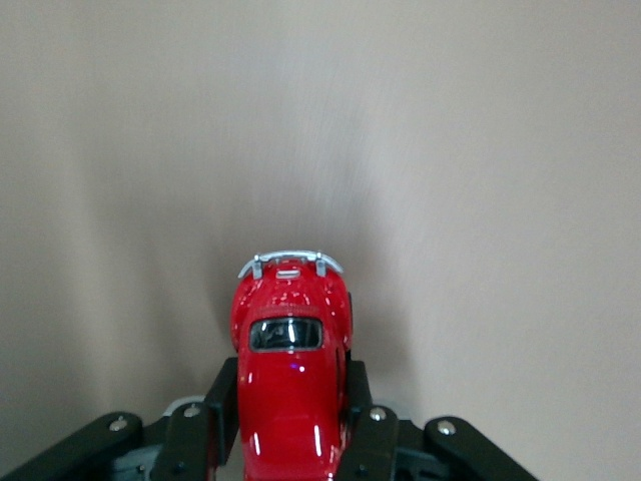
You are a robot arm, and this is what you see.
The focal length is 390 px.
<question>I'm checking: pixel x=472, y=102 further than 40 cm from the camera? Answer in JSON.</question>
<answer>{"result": false}</answer>
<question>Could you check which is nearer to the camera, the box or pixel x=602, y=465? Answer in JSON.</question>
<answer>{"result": null}</answer>
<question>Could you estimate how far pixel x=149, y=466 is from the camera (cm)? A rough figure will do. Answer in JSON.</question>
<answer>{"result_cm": 10}</answer>
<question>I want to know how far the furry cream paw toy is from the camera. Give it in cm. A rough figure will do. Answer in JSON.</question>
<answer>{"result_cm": null}</answer>
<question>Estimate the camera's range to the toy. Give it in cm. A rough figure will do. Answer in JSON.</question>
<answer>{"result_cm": 13}</answer>
